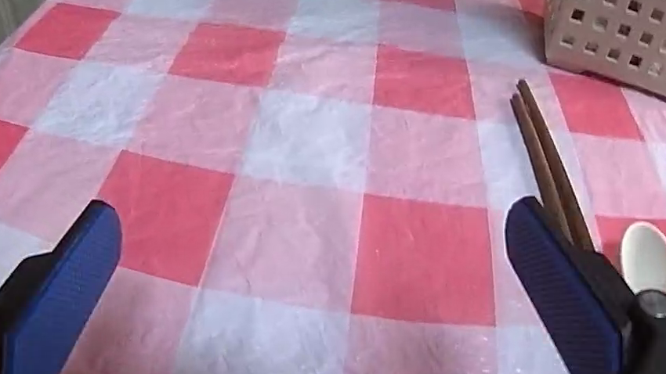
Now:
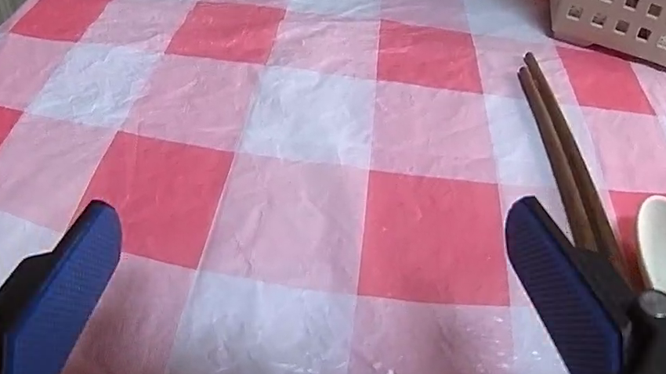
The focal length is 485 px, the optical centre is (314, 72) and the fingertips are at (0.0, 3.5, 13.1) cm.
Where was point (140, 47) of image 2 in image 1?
[144, 67]
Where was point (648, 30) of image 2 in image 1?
[639, 58]
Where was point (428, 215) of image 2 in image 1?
[420, 238]
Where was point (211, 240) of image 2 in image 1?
[212, 258]
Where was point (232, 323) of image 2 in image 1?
[231, 338]
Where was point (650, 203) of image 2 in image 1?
[635, 229]
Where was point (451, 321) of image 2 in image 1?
[439, 340]
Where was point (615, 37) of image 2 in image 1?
[607, 63]
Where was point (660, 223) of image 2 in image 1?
[643, 248]
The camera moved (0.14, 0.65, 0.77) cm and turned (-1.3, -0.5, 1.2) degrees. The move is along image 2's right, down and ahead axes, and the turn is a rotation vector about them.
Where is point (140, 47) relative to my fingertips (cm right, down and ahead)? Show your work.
Match in image 1: (144, 67)
Lens distortion: small
Without the rotation = (144, 67) rotated by (1.3, 0.5, -1.2) degrees = (148, 60)
Shift in y = 60 − 47 = 13 px
Pixels from centre = 60 − 72 = -12 px
Depth = (focal length × move down − pixels from centre × move ahead) ÷ shift = (485 × 0.65 − (-12) × 0.77) ÷ 13 = (315.25 − (-9.24)) ÷ 13 = 324.49 ÷ 13 = 25.0 cm
Right of the camera ≈ -9.3 cm
Down from the camera ≈ -1.4 cm
Offset = (right, down, depth) − fingertips = (-9.3, -1.4, 25.0) − (0.0, 3.5, 13.1) = (-9.3, -4.9, 11.9) cm
Would the fingertips close on that exact spot? no
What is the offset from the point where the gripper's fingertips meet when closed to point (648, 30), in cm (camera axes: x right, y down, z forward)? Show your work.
Match in image 1: (639, 58)
Lens distortion: too large to triangulate
Depth ≈ 25.4 cm
Right of the camera ≈ 21.2 cm
Down from the camera ≈ -2.6 cm
Offset = (right, down, depth) − fingertips = (21.2, -2.6, 25.4) − (0.0, 3.5, 13.1) = (21.2, -6.1, 12.3) cm
Would the fingertips close on that exact spot? no
